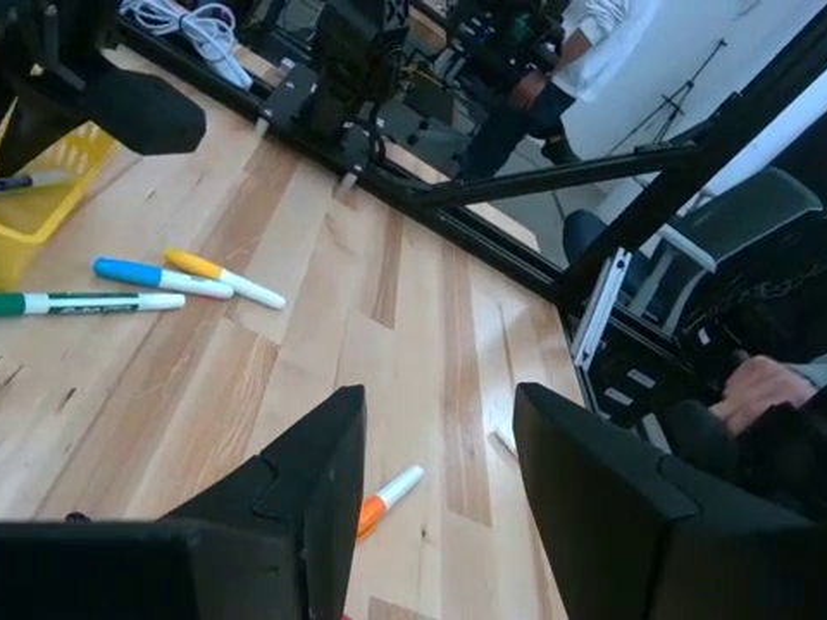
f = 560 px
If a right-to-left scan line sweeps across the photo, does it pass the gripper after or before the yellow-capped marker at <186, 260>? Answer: Before.
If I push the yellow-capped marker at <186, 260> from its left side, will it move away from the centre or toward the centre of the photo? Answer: Toward the centre.
